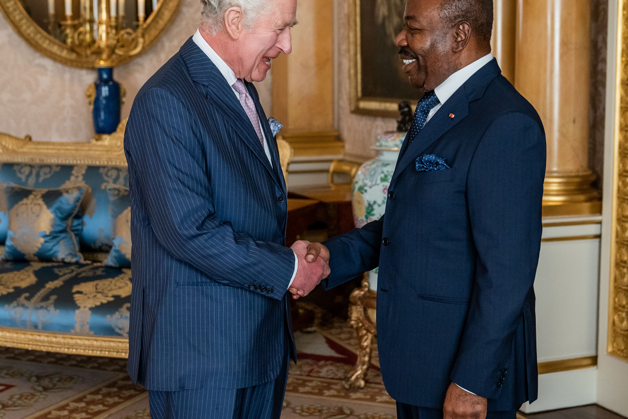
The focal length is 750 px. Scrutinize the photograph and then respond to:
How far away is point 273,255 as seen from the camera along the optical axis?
172cm

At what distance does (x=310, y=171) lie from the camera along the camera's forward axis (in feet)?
19.5

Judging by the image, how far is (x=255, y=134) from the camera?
1771 millimetres

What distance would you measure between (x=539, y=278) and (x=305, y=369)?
54.4 inches

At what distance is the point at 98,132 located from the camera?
17.3 feet

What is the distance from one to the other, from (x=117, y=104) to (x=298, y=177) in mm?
1481

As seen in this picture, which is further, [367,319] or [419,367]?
[367,319]

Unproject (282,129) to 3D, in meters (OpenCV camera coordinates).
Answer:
(-0.26, -0.66, 6.15)

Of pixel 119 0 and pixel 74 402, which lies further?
pixel 119 0

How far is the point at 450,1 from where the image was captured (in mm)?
1658

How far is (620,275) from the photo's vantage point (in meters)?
3.30

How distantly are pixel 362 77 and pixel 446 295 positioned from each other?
4.05 m

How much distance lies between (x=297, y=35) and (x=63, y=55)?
1736mm

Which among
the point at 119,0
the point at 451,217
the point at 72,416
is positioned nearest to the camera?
the point at 451,217

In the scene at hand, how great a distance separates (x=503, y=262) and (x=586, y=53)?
2.22 metres

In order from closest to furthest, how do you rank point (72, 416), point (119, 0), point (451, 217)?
point (451, 217) < point (72, 416) < point (119, 0)

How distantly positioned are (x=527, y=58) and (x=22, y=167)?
2.93 meters

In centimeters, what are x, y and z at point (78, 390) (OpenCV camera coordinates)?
(-117, 90, 380)

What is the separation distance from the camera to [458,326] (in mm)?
1679

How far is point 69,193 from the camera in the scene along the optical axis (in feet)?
13.6

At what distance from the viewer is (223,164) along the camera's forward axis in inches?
66.3

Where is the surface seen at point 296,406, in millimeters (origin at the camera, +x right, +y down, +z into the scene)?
(-83, 916, 3517)

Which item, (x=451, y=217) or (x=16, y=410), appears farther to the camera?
(x=16, y=410)
